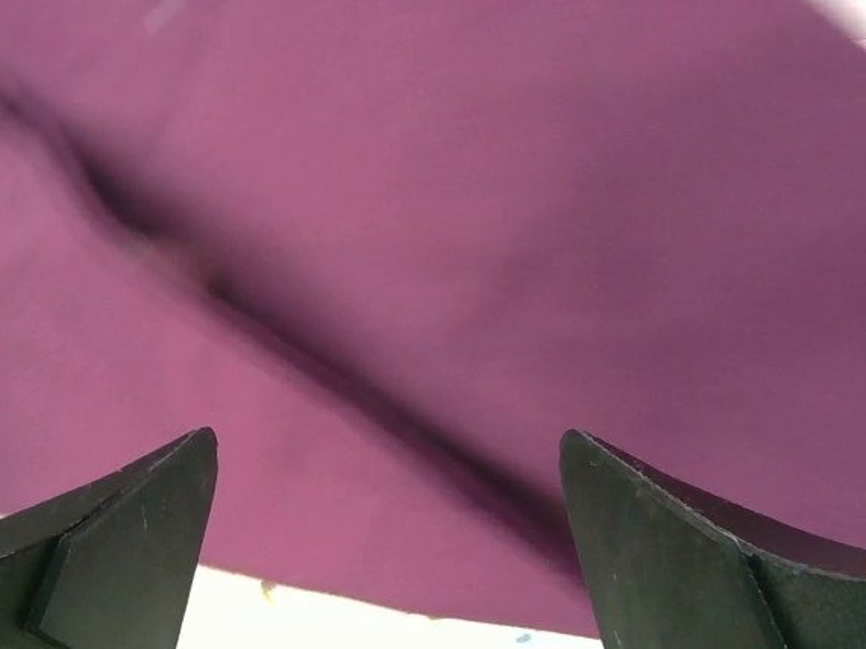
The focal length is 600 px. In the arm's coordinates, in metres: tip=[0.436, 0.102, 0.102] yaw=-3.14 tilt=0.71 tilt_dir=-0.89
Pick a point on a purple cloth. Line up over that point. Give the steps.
Purple cloth: at (530, 220)
Spot straight below the gripper: (502, 349)
Offset right in the picture ≈ 0.007 m
Offset up in the picture ≈ 0.048 m
Picture right, in the arm's axes = (cos(yaw), sin(yaw)) = (cos(-3.14), sin(-3.14)) = (-1.000, -0.002)
Picture up, in the arm's axes = (-sin(yaw), cos(yaw)) = (0.002, -1.000)
Move = offset right × picture right + offset up × picture up = 0.007 × (-1.000, -0.002) + 0.048 × (0.002, -1.000) = (-0.007, -0.048) m
New position = tip + move = (0.436, 0.102) + (-0.007, -0.048) = (0.429, 0.054) m
Length of the move = √((-0.007)² + (-0.048)²) = 0.049 m
Lined up already (within 0.02 m)? 0.049 ≥ 0.02, so no
